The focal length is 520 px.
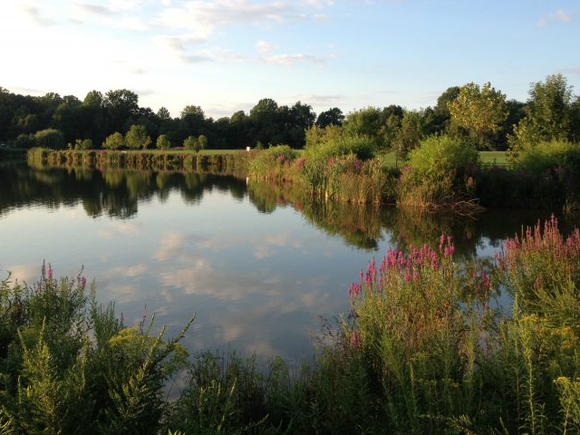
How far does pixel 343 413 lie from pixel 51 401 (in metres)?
2.12

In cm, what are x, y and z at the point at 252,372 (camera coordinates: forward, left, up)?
(508, 36, -149)

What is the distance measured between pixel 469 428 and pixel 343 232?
13.3 meters

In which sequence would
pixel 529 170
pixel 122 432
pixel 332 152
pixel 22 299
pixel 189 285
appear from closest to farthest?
pixel 122 432 → pixel 22 299 → pixel 189 285 → pixel 529 170 → pixel 332 152

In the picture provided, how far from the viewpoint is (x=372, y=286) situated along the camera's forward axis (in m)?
6.82

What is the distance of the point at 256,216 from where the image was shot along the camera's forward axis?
68.8 ft

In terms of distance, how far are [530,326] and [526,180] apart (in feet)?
64.5

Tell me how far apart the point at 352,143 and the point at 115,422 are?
27.0 metres

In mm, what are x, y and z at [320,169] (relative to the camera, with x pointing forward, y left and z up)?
(28178, -1642, 2562)

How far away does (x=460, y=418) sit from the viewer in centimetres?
318

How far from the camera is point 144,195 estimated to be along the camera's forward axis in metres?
28.6

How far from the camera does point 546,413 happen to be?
389 centimetres

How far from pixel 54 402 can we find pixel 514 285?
6.02 m

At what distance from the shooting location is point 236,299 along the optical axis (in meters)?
9.42

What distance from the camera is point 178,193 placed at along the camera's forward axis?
30.0m

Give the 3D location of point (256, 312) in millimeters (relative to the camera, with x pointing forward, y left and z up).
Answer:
(8667, 557, -1561)

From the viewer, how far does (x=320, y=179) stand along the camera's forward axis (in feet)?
90.7

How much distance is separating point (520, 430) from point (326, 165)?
24.3 metres

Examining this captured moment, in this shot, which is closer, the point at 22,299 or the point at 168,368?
the point at 168,368

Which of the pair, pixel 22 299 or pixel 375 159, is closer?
pixel 22 299

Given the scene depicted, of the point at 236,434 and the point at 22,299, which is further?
the point at 22,299

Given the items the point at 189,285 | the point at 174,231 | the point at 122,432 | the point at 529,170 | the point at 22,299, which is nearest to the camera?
the point at 122,432

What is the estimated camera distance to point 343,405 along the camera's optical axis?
13.5ft
